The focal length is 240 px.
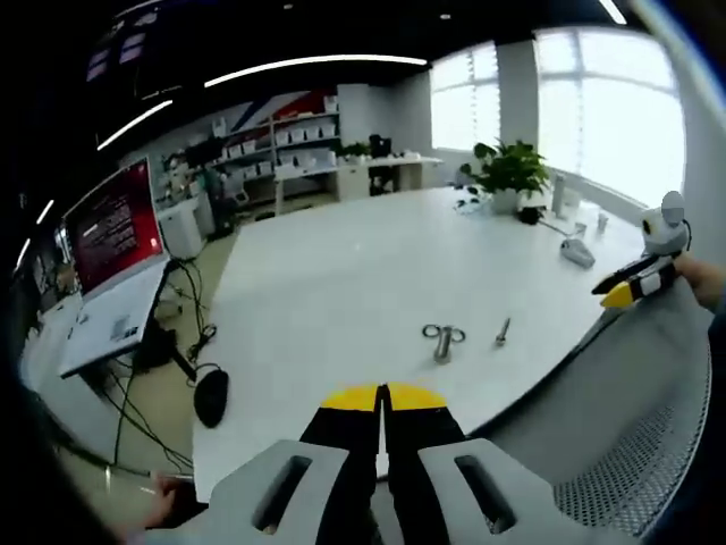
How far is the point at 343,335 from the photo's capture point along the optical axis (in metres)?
0.44

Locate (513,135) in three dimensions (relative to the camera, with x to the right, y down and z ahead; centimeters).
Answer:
(172.0, -178.6, 229.5)

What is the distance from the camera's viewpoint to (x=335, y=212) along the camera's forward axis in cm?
109.8

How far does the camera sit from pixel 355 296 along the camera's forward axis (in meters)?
0.54

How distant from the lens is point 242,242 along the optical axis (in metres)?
0.90

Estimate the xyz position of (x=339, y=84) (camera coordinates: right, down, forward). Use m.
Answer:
(-0.908, -4.614, 4.352)

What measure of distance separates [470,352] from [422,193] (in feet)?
3.71

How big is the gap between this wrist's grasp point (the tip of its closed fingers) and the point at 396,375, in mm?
261

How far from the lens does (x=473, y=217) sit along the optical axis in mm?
950

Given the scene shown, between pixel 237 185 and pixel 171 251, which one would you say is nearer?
pixel 171 251

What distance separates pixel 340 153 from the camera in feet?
11.37

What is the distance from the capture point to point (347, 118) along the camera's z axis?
4.86 metres

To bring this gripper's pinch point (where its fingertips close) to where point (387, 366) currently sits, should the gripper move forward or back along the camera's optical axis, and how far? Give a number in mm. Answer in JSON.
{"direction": "forward", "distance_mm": 253}

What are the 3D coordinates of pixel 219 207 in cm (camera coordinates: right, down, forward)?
(-272.1, -119.7, 335.8)

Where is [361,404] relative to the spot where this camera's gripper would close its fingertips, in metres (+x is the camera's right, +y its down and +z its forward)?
(-0.004, -0.001, -0.040)

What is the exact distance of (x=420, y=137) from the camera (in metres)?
4.35

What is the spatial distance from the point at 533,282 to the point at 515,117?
9.466 feet

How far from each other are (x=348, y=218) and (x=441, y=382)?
0.82 metres

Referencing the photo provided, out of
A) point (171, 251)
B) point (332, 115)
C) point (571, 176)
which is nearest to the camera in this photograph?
point (571, 176)

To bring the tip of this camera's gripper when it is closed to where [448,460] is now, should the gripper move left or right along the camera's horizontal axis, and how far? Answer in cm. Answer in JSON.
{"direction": "right", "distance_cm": 2.1}

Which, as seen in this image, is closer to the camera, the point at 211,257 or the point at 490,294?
the point at 490,294

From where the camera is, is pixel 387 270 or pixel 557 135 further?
pixel 557 135

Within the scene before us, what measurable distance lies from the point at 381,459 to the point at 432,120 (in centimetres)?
491.0

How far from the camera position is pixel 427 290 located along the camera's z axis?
0.54 metres

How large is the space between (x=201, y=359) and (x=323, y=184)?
16.048 feet

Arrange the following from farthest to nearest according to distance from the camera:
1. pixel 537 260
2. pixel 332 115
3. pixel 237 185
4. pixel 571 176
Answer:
pixel 332 115 → pixel 237 185 → pixel 571 176 → pixel 537 260

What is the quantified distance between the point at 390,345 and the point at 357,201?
3.269ft
